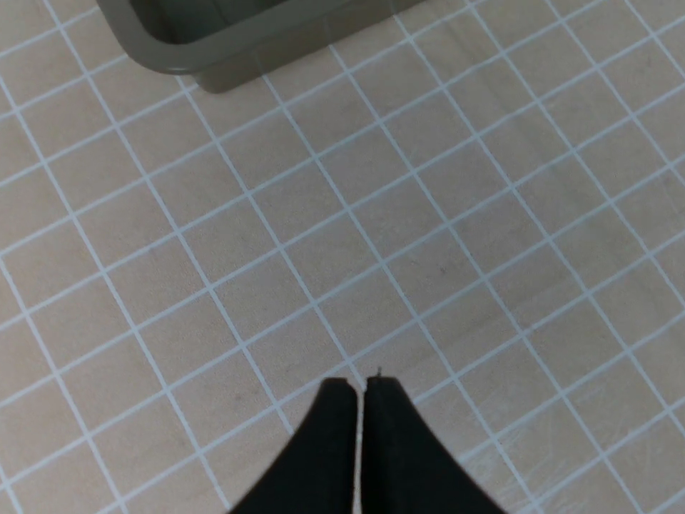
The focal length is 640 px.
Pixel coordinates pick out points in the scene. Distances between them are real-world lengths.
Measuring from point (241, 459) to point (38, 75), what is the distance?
0.27 metres

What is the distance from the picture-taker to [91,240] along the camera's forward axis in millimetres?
385

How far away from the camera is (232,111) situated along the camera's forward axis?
1.345 ft

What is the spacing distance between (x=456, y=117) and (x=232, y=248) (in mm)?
166

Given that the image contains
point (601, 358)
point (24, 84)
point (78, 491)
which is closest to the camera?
point (78, 491)

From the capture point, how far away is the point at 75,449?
356 millimetres

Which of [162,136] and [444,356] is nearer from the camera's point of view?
[444,356]

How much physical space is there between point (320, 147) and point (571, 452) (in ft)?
0.77

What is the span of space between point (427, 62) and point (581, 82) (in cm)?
10.3

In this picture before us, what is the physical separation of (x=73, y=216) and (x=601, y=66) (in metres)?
0.35

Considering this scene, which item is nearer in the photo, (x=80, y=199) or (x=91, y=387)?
(x=91, y=387)

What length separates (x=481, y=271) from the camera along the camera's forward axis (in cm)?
39.2

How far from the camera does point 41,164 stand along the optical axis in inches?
15.58

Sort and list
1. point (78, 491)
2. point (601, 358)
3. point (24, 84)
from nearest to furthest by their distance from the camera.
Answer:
1. point (78, 491)
2. point (601, 358)
3. point (24, 84)

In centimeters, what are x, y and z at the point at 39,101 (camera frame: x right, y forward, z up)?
(-18.8, 40.6, 9.7)

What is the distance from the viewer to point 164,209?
1.287 ft

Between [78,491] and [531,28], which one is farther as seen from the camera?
[531,28]

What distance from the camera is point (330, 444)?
0.09 m

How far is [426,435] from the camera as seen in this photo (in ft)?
0.30

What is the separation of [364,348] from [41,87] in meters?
0.26

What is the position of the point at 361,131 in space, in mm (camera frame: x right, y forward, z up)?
(12, 411, 80)

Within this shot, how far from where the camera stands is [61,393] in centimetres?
36.3

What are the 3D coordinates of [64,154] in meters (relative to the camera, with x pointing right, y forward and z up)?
(-0.170, 0.398, 0.063)
